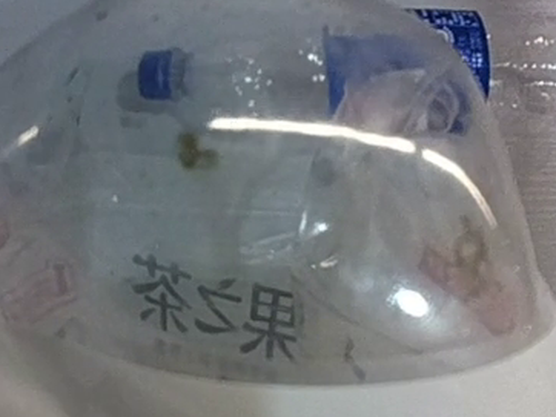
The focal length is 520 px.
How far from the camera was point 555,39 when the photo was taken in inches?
10.96

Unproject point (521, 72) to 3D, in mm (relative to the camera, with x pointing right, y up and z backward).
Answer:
(144, 77, -277)

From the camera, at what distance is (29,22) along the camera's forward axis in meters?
0.31

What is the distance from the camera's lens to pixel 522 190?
0.27 metres

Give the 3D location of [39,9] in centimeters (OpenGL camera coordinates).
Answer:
(-15.8, 13.5, -30.7)

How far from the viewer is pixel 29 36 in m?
0.30

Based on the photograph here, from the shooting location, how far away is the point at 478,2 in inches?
11.21

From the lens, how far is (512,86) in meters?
0.28

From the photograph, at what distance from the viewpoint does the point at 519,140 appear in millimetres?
271

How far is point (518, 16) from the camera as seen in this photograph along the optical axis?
0.28 m

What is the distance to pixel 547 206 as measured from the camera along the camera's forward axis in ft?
0.87
